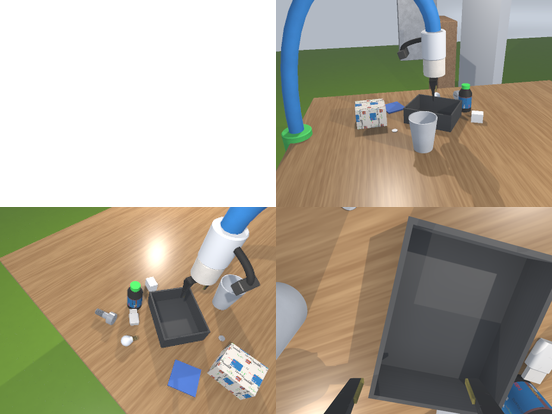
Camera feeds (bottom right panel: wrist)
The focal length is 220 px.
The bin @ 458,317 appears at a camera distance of 245 mm.
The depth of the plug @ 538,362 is 254 mm.
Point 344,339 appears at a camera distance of 251 mm.
